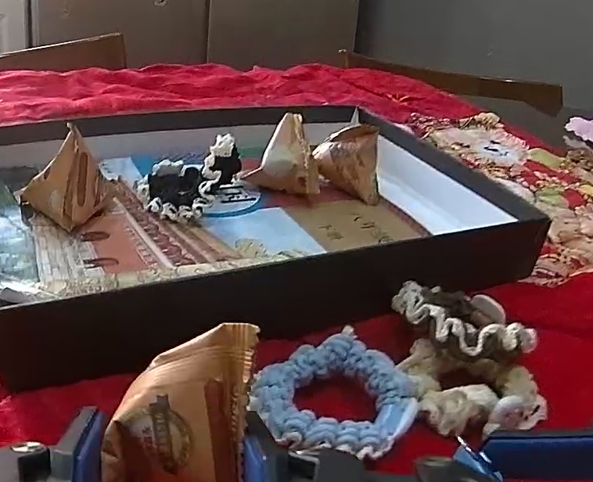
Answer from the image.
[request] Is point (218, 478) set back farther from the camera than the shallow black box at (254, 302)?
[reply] no
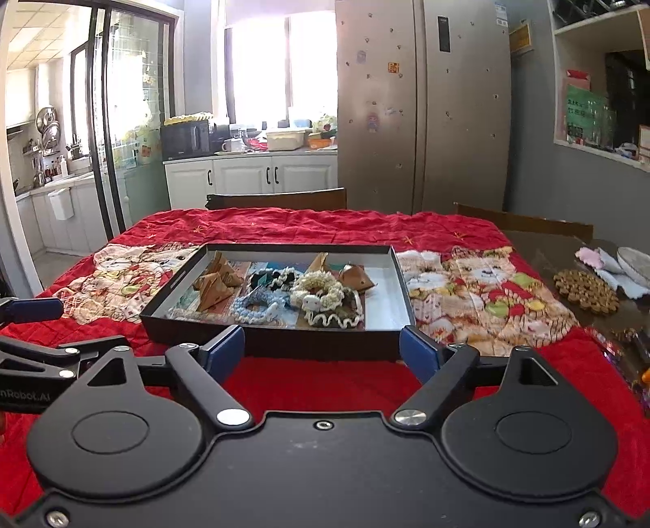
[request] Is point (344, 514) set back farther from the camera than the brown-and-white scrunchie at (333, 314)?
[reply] no
